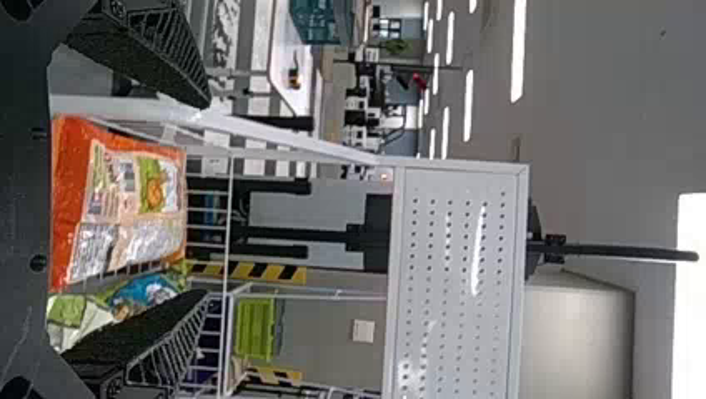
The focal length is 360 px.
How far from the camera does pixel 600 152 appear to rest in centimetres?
251.0

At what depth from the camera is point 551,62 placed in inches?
133.55

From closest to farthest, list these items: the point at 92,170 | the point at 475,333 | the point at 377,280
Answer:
1. the point at 92,170
2. the point at 475,333
3. the point at 377,280

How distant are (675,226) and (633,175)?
43.6cm

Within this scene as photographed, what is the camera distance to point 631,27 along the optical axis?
91.40 inches

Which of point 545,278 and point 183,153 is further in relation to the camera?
point 545,278

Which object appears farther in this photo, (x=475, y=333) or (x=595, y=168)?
(x=595, y=168)

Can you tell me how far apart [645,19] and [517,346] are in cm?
265.5

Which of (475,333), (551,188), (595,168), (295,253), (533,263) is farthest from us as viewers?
(551,188)

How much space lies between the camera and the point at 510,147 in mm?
4277

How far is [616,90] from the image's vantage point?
2403mm

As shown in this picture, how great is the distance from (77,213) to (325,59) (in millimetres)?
6732

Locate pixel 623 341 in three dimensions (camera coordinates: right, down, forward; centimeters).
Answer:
(154.6, 82.3, 204.0)

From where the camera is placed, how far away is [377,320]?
215.7 centimetres

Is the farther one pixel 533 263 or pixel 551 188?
pixel 551 188

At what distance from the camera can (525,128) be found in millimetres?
3857

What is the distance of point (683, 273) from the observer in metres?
1.684

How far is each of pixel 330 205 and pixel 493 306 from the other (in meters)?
1.782

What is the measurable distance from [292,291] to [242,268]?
0.348m

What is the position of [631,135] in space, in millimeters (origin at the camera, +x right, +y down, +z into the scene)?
(1729, -389, 2215)

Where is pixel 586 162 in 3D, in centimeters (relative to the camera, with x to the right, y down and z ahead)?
(174.0, -26.8, 266.3)

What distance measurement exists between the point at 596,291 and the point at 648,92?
1.216 m

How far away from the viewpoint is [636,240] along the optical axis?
2.088m
